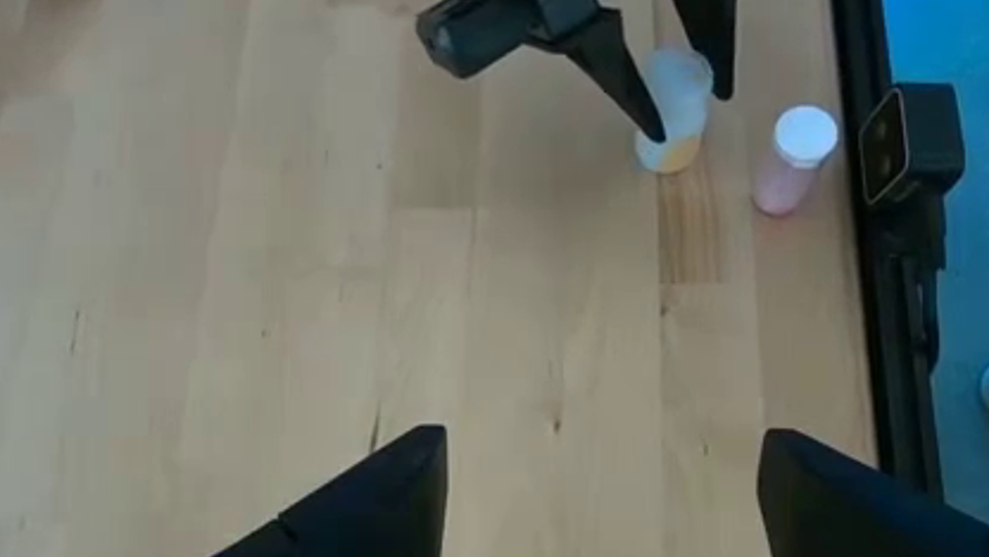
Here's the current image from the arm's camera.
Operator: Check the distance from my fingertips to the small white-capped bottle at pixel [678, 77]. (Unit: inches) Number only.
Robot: 11
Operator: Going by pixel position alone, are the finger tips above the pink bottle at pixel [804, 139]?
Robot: no
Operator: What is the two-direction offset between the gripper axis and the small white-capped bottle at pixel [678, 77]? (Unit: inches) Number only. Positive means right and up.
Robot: [2, 2]
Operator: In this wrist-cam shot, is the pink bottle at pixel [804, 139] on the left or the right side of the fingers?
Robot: right
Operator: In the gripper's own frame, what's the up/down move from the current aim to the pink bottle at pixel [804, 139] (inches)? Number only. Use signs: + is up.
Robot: 1
